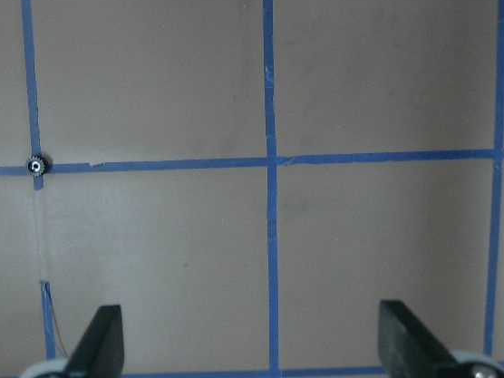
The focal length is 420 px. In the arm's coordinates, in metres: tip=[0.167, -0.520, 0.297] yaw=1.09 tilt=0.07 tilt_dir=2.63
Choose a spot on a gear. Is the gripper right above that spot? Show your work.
Gear: at (36, 165)
Going straight down, the gripper lands at: (228, 203)
Error right in the picture ≈ -0.199 m
Error up in the picture ≈ 0.046 m
Picture right, in the arm's axes = (cos(yaw), sin(yaw)) = (cos(1.09), sin(1.09)) = (0.462, 0.887)
Picture up, in the arm's axes = (-sin(yaw), cos(yaw)) = (-0.887, 0.462)
Move = error right × picture right + error up × picture up = -0.199 × (0.462, 0.887) + 0.046 × (-0.887, 0.462) = (-0.133, -0.155) m
Goal = tip + move = (0.167, -0.520) + (-0.133, -0.155) = (0.034, -0.675) m
Length of the move = √((-0.133)² + (-0.155)²) = 0.204 m
Lined up (within 0.02 m)? 0.204 ≥ 0.02, so no
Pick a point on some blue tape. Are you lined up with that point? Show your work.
Blue tape: at (44, 286)
Going straight down, the gripper lands at: (228, 203)
Error right in the picture ≈ -0.202 m
Error up in the picture ≈ -0.087 m
Picture right, in the arm's axes = (cos(yaw), sin(yaw)) = (cos(1.09), sin(1.09)) = (0.462, 0.887)
Picture up, in the arm's axes = (-sin(yaw), cos(yaw)) = (-0.887, 0.462)
Move = error right × picture right + error up × picture up = -0.202 × (0.462, 0.887) + (-0.087) × (-0.887, 0.462) = (-0.016, -0.219) m
Goal = tip + move = (0.167, -0.520) + (-0.016, -0.219) = (0.151, -0.739) m
Length of the move = √((-0.016)² + (-0.219)²) = 0.220 m
Lined up (within 0.02 m)? 0.220 ≥ 0.02, so no
